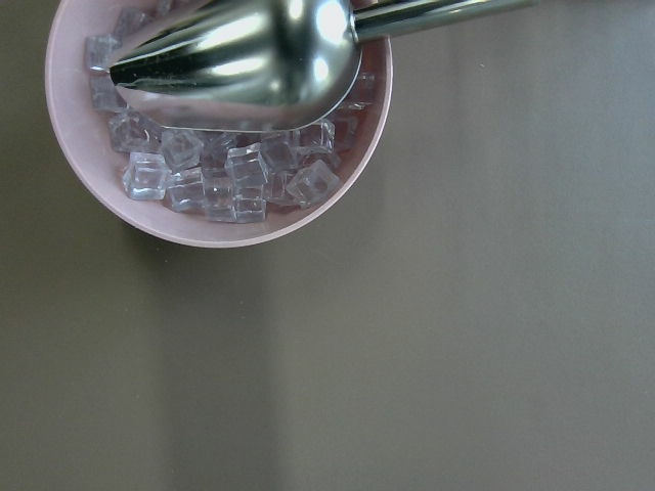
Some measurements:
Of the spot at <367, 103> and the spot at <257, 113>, the spot at <257, 113> is higher.
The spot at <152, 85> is 8.3 centimeters above the table.
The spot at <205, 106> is 8.1 centimeters above the table.
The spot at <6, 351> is 0.0 centimeters above the table.
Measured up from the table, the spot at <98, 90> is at 6.3 centimeters.
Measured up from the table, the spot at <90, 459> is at 0.0 centimeters.
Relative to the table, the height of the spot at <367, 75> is 6.6 centimeters.
